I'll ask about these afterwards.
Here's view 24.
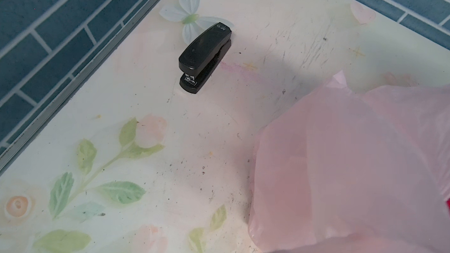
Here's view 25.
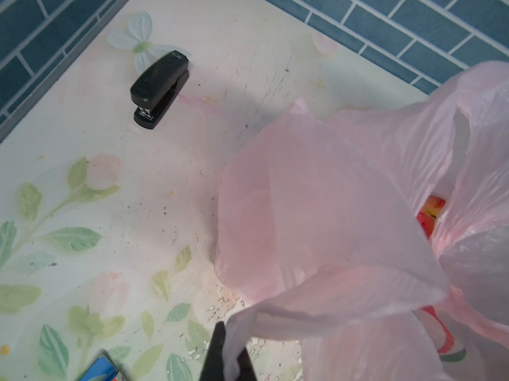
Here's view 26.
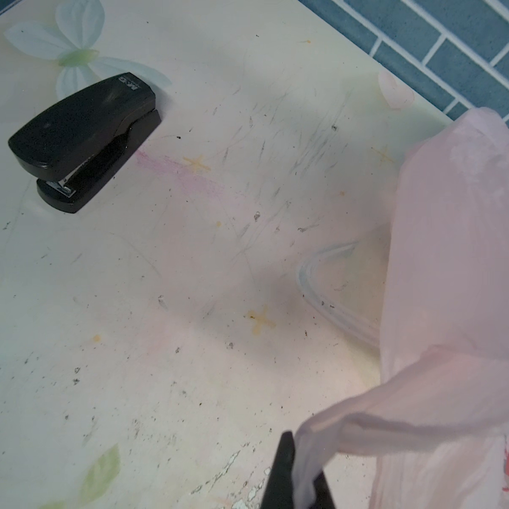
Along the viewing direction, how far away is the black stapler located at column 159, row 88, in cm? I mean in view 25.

It's 26.5 cm away.

